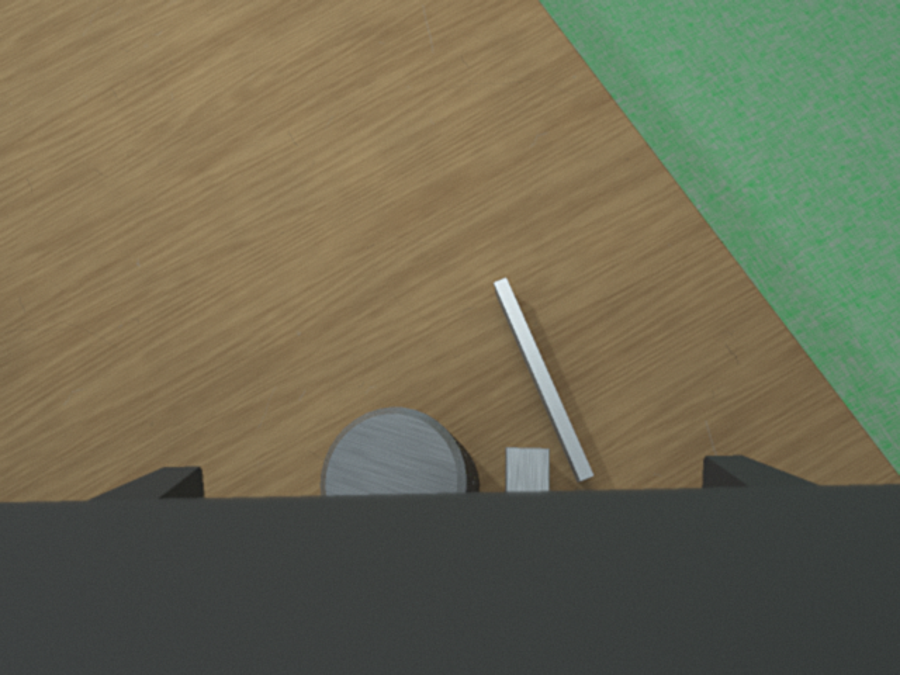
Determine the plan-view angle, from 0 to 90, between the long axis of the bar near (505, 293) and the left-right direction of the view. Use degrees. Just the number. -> 69
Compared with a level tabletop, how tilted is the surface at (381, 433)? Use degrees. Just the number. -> 0
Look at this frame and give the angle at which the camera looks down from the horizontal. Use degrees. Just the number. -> 74
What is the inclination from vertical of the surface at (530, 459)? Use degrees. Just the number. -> 90
